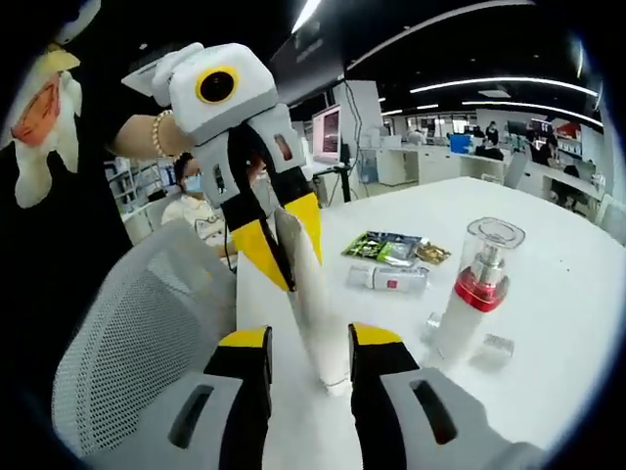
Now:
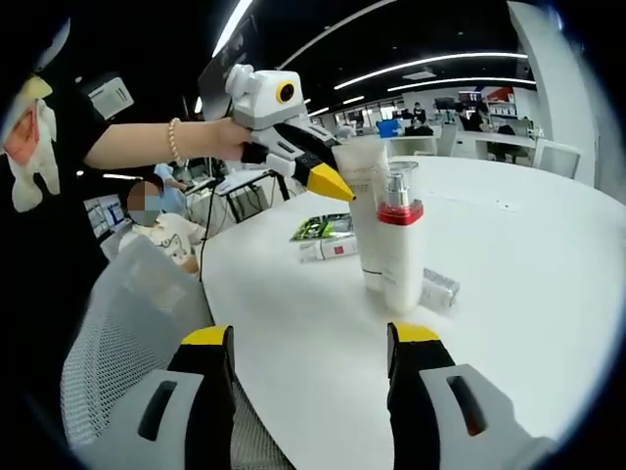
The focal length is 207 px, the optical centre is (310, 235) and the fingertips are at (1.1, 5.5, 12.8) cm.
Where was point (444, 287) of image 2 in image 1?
[500, 350]
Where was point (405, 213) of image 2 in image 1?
[487, 293]
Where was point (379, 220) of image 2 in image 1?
[454, 290]
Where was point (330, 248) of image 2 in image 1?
[383, 278]
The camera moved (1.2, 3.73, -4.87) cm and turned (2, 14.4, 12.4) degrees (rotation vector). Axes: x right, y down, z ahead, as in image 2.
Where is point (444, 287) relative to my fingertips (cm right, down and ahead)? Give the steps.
Same point in image 1: (500, 350)
Lens distortion: too large to triangulate
Depth: about 19.9 cm
Right of the camera: about 15.6 cm
Down from the camera: about 6.1 cm
From the fingertips = (right, down, depth) - fingertips = (15.6, 6.1, 19.9) - (1.1, 5.5, 12.8) = (14.5, 0.6, 7.1) cm
Between the fingers? no
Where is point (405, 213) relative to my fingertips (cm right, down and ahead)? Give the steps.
Same point in image 1: (487, 293)
Lens distortion: too large to triangulate
Depth: about 16.1 cm
Right of the camera: about 8.0 cm
Down from the camera: about -1.8 cm
From the fingertips = (right, down, depth) - fingertips = (8.0, -1.8, 16.1) - (1.1, 5.5, 12.8) = (6.9, -7.3, 3.3) cm
Between the fingers? no
